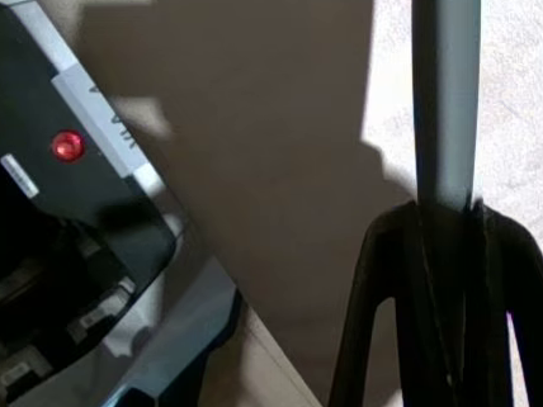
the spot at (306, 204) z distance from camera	0.239 m
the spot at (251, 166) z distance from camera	0.237 m
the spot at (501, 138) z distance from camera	0.234 m
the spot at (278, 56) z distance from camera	0.230 m
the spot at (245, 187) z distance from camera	0.239 m
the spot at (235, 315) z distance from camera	0.786 m
